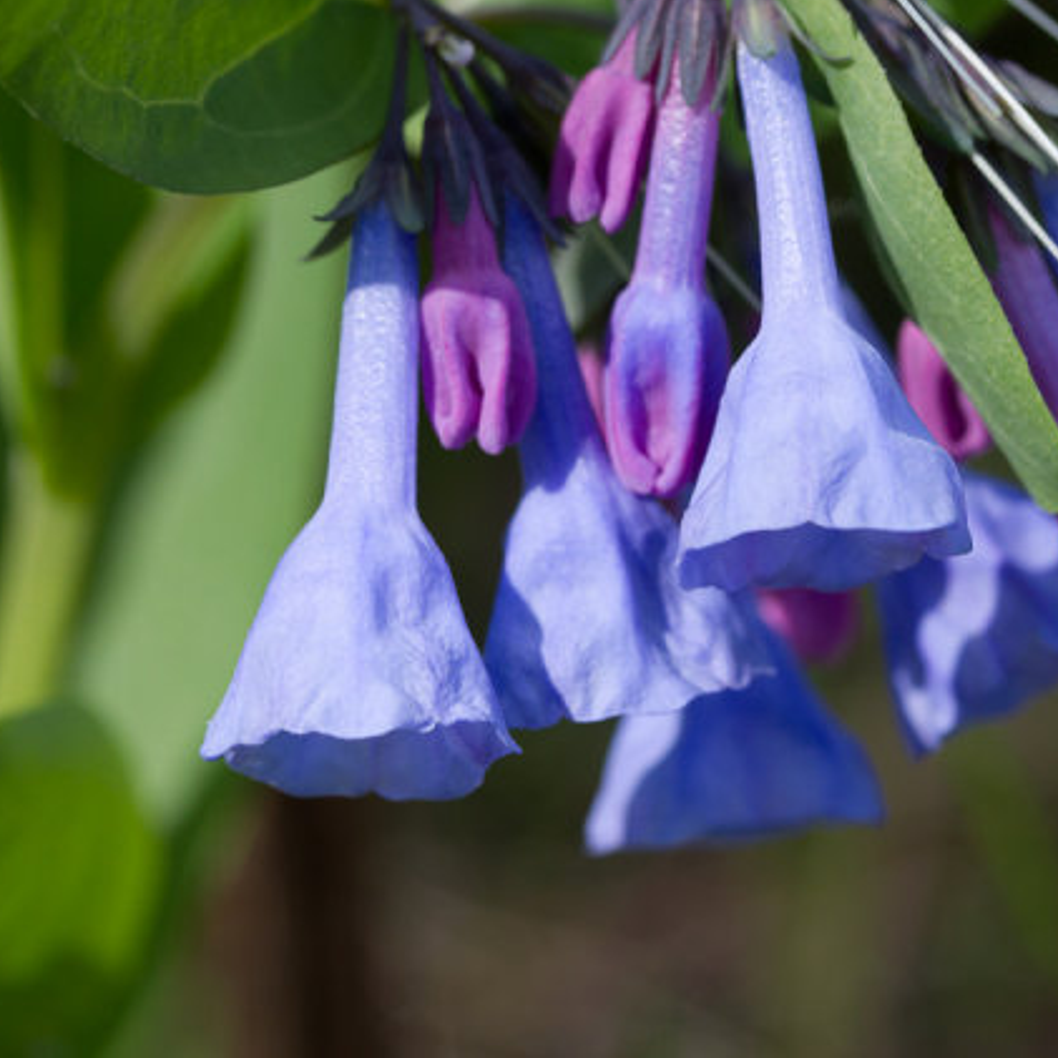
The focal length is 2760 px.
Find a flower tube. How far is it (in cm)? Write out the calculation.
Pixel: (365, 591)
Opposite edges: (355, 792), (380, 204)
Apparent size = √((380 − 355)² + (792 − 204)²) = 589 px
Physical size ≈ 2.3 cm
Distance from the camera = focal length × physical size / apparent size = 2760 × 2.3 / 589 = 10.8 cm
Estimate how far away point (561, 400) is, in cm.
11.7
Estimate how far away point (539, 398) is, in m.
0.117
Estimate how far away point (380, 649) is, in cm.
10.4
